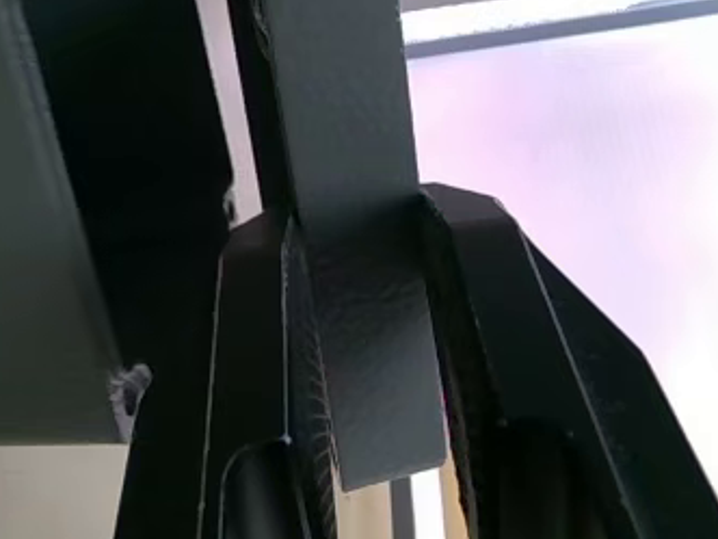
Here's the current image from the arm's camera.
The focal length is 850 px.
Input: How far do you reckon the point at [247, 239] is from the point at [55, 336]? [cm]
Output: 2.9 cm
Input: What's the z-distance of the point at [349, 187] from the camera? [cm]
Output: 9.8 cm
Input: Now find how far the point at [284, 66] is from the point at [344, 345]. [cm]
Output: 3.4 cm
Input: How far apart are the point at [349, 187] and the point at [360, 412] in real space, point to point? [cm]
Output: 2.8 cm
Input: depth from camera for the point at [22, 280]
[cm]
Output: 10.1 cm
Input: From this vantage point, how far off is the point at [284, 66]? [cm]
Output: 9.2 cm
